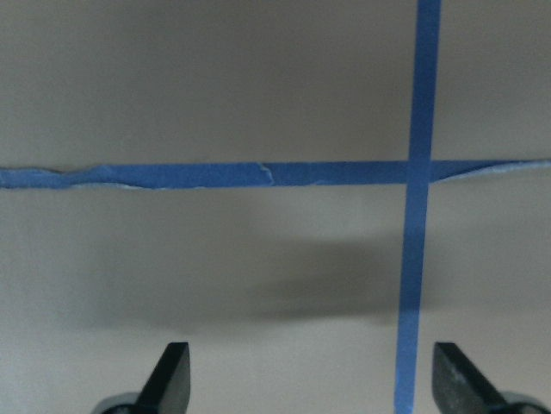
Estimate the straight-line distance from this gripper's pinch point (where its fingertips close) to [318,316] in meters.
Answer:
0.022

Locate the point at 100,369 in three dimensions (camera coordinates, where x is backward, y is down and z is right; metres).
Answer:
(-0.174, 0.072, -0.079)

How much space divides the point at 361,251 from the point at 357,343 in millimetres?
44

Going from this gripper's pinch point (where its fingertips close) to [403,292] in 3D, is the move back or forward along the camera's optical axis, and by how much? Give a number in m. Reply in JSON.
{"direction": "forward", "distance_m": 0.022}

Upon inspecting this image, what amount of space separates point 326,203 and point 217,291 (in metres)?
0.061

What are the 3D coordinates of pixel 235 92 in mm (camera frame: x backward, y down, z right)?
(-159, -45, -18)

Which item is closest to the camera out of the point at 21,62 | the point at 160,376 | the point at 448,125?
the point at 160,376

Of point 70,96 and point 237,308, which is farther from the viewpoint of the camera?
point 237,308

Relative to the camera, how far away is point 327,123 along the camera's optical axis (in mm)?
165

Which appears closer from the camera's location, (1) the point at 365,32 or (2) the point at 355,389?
(1) the point at 365,32

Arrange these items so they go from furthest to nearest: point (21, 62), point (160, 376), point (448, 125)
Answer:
point (448, 125)
point (21, 62)
point (160, 376)

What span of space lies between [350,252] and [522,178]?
0.275ft

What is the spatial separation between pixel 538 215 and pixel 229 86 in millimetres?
150

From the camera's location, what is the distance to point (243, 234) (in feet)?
0.557

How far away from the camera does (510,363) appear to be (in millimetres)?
195

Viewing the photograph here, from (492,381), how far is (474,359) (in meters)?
0.016

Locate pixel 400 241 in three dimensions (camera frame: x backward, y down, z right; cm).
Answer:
(-17.8, 1.6, 5.4)

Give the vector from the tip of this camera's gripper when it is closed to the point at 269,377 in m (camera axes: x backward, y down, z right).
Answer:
(-0.022, 0.020, -0.017)

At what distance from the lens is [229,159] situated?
164 mm

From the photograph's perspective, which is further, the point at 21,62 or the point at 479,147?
the point at 479,147

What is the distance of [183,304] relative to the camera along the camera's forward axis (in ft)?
0.567

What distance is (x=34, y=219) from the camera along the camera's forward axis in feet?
0.526

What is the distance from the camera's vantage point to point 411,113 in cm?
16.8

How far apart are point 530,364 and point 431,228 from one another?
0.090 meters

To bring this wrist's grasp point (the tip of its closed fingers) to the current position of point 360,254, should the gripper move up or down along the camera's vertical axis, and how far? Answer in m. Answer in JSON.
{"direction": "up", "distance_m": 0.037}

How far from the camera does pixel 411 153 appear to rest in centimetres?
17.1

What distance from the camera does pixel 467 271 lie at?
0.184 m
